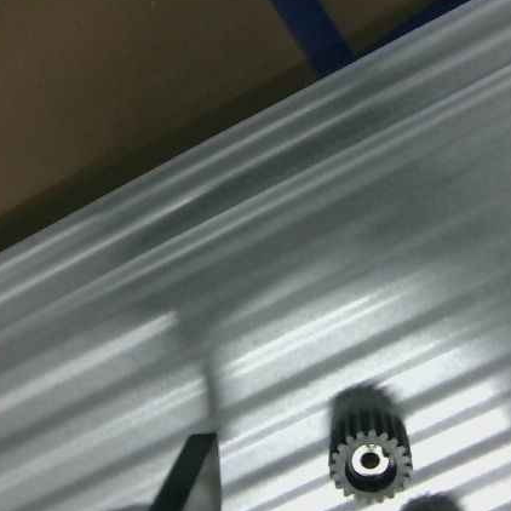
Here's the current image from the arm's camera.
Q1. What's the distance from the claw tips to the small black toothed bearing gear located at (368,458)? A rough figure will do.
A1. 1 cm

